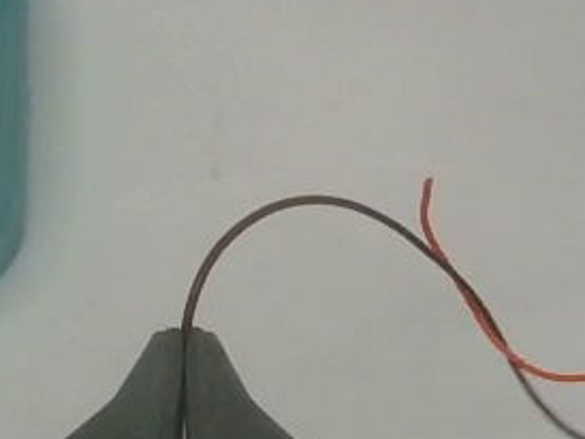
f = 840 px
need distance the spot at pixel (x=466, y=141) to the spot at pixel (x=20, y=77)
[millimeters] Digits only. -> 278
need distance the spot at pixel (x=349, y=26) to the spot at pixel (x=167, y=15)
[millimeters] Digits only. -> 134
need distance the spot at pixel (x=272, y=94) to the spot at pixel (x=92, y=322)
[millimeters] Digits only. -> 195
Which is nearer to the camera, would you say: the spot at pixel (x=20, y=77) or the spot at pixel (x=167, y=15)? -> spot at pixel (x=20, y=77)
